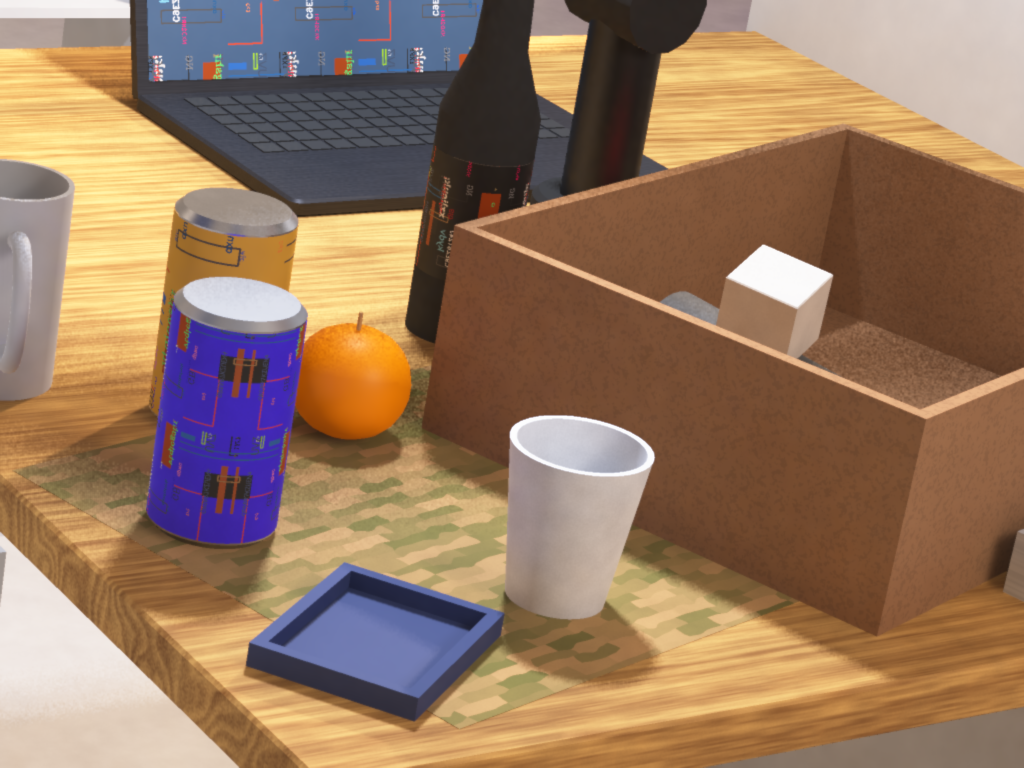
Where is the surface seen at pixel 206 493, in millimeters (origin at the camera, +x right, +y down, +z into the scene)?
(-150, 54, 1566)

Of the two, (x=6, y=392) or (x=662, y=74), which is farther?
(x=662, y=74)

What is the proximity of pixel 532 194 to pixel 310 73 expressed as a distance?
276 mm

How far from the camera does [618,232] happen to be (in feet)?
6.057

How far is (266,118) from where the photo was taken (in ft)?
7.236

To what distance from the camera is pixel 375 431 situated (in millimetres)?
1722

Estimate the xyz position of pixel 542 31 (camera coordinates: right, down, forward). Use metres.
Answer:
(0.051, -0.593, 5.378)

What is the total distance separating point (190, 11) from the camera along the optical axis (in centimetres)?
222.8

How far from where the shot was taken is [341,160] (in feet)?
7.051

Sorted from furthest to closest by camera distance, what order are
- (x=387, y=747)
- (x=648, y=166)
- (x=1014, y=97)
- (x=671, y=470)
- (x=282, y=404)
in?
(x=1014, y=97) > (x=648, y=166) > (x=671, y=470) > (x=282, y=404) > (x=387, y=747)

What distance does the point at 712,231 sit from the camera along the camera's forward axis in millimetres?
1932

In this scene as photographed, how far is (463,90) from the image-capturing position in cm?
184.8

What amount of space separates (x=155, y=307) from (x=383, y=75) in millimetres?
500

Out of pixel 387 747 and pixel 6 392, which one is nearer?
pixel 387 747

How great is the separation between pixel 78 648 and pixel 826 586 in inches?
60.46

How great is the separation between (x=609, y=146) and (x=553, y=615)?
0.552 metres

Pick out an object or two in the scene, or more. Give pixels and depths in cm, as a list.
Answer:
- cup (570, 511): 154.2 cm
- can (226, 412): 155.0 cm

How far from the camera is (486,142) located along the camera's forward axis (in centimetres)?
184.6
